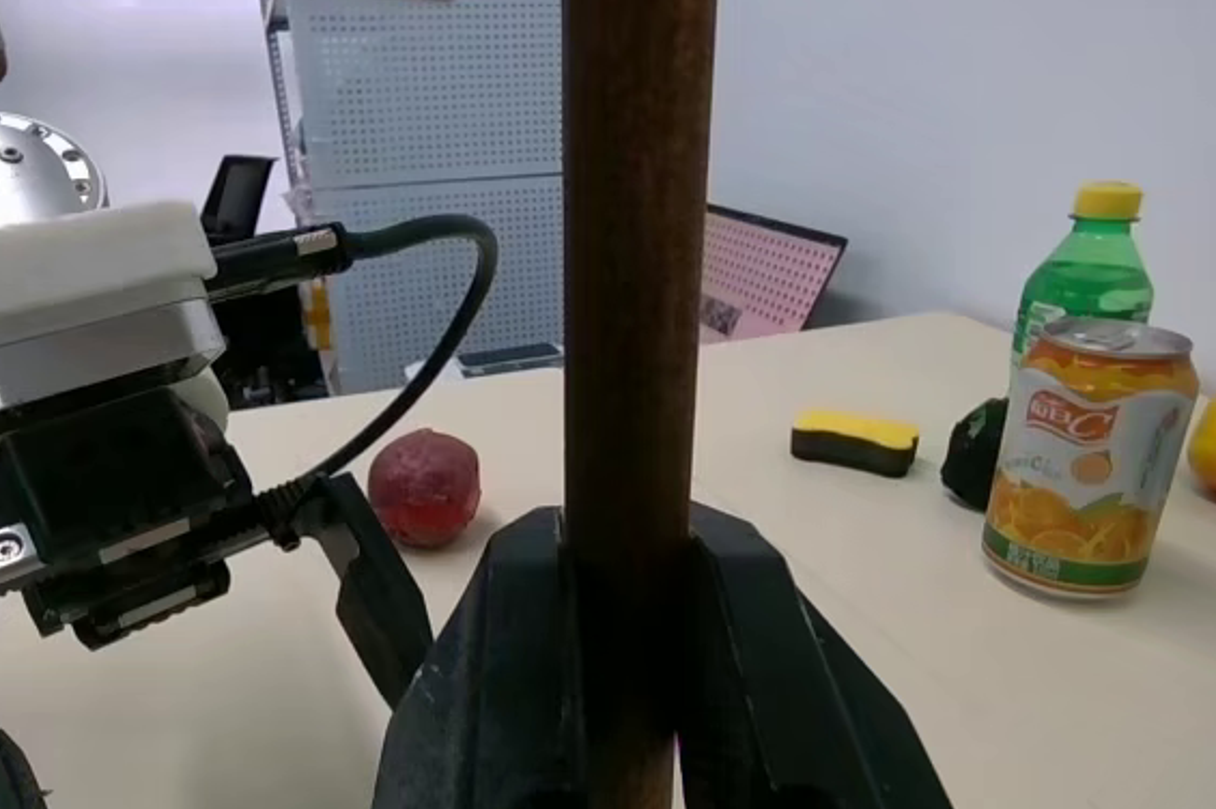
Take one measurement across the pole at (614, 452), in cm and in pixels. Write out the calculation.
Real span ≈ 1.1 cm
Edges: (567, 451), (690, 455)
Span in the image = sqrt((690 - 567)^2 + (455 - 451)^2) = 123 px
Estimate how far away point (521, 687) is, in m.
0.064
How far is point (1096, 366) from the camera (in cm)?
33.9
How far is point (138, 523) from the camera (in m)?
0.167
